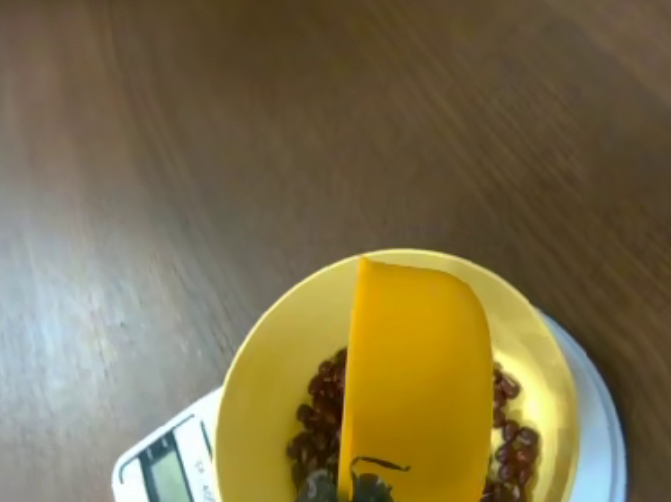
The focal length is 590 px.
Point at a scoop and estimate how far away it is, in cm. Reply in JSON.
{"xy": [418, 380], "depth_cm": 11.8}
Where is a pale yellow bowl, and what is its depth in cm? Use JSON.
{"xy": [297, 335], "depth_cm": 22.7}
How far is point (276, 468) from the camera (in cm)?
21.9
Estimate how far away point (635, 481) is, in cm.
22.8
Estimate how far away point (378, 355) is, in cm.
11.9
